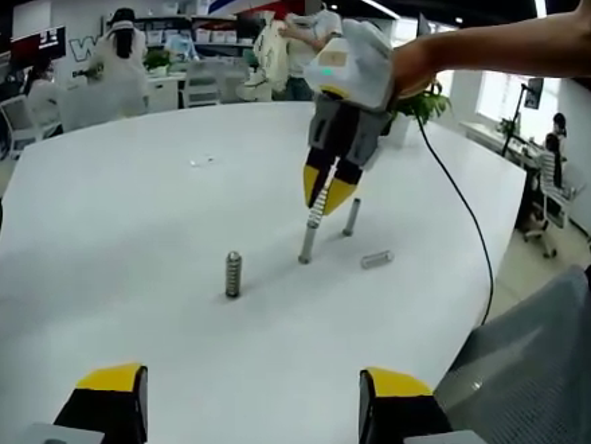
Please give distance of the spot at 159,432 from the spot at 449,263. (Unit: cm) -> 45.2 cm
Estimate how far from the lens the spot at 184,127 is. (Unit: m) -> 0.839 m
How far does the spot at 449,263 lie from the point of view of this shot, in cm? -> 41.6 cm
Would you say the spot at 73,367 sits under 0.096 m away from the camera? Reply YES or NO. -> NO
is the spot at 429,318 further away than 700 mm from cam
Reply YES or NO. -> NO
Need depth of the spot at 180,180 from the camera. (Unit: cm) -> 50.9 cm
